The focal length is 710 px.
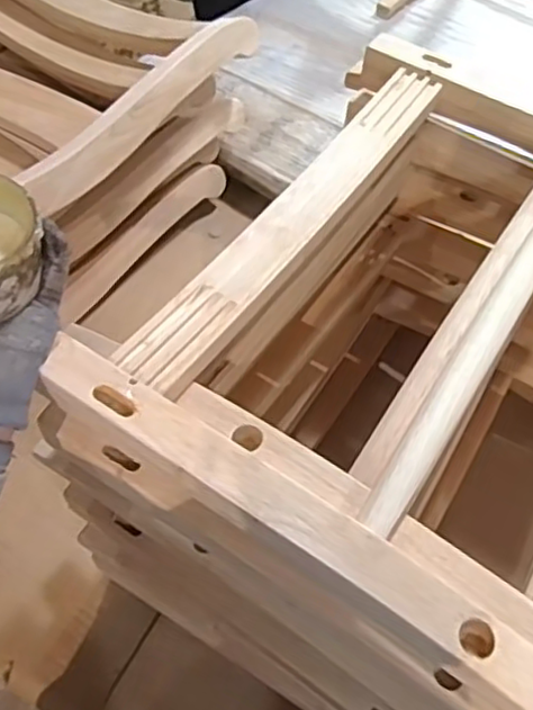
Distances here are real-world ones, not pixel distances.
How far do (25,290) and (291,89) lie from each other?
79.7 cm

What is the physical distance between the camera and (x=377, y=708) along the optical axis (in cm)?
49.5

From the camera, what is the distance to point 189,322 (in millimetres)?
467

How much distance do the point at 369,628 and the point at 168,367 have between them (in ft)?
0.634

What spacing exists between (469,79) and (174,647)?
99.6 centimetres

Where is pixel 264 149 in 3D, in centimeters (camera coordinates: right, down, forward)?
(-0.2, -30.9, 104.5)

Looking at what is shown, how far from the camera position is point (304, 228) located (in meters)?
0.525

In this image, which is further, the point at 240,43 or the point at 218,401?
the point at 240,43

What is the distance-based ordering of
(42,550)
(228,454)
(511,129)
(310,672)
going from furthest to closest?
(42,550) → (511,129) → (310,672) → (228,454)

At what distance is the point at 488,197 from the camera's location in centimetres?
69.6

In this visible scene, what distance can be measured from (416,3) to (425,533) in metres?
1.223

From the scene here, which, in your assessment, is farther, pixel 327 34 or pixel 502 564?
pixel 327 34

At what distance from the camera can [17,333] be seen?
1.415 ft

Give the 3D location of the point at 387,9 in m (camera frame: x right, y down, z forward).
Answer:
(0.228, -0.652, 1.297)

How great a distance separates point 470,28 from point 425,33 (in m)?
0.105

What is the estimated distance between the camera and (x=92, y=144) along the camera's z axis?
75.0cm

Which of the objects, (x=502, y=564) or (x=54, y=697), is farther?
(x=502, y=564)

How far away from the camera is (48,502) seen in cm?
75.7

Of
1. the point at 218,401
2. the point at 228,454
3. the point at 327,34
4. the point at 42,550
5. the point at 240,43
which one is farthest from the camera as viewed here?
the point at 327,34

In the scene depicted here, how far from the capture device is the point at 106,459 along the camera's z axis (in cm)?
46.8

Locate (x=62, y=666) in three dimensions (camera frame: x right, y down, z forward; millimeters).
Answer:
(-192, 292, 695)

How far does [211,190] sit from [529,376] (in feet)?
1.666

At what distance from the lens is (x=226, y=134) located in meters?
1.022
